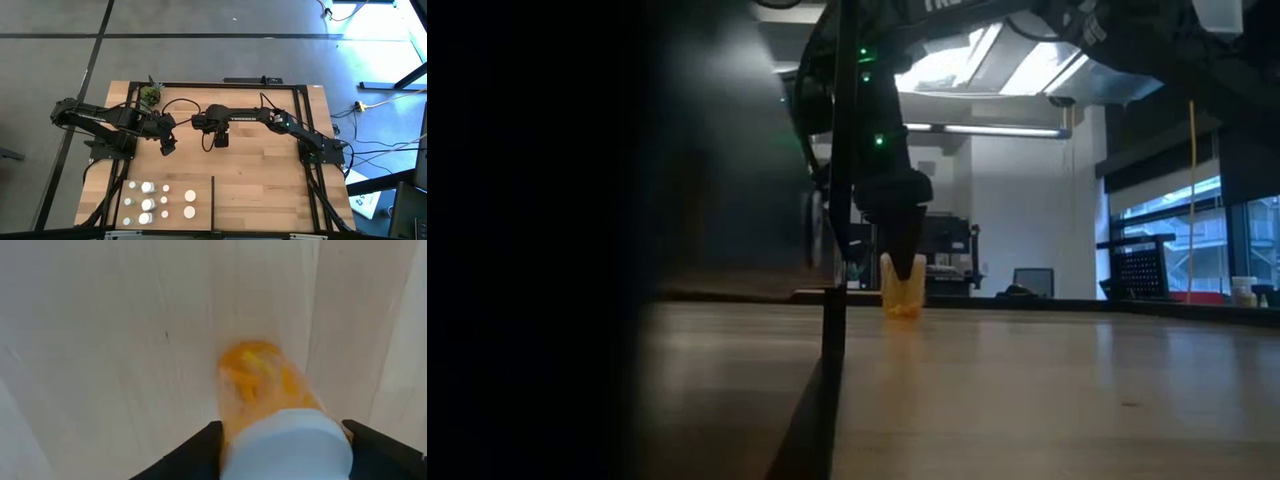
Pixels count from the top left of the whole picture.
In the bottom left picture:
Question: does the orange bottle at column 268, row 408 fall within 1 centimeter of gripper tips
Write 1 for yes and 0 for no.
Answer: 0

